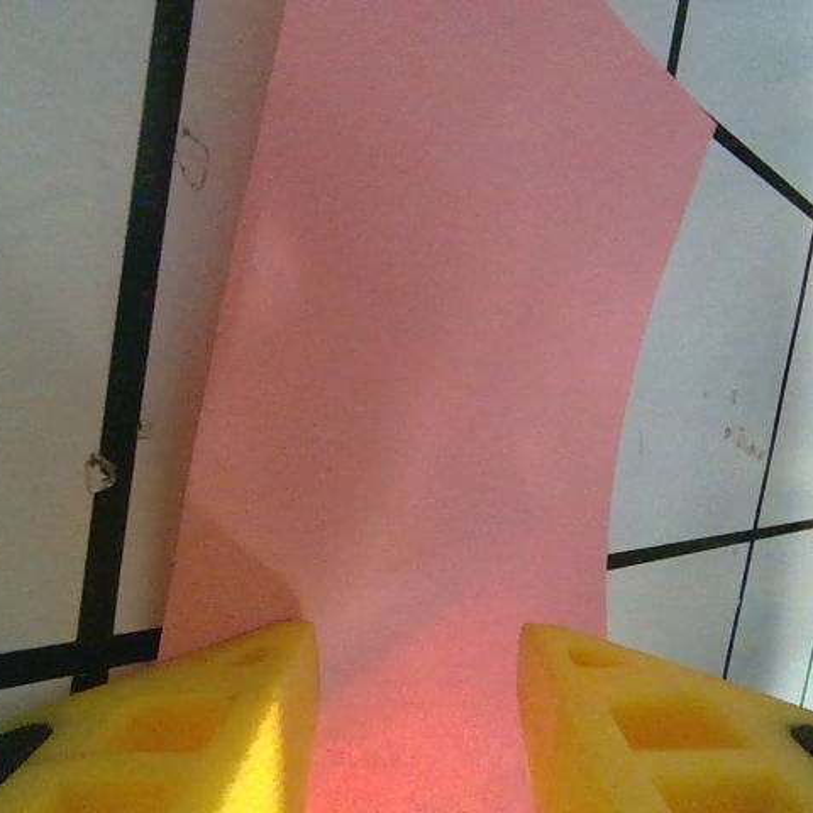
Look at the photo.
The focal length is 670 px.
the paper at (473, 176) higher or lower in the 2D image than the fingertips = higher
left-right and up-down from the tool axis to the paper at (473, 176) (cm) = 0.9 to the right; 5.9 up
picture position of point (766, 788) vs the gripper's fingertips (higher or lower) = lower
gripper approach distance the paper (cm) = 3.8
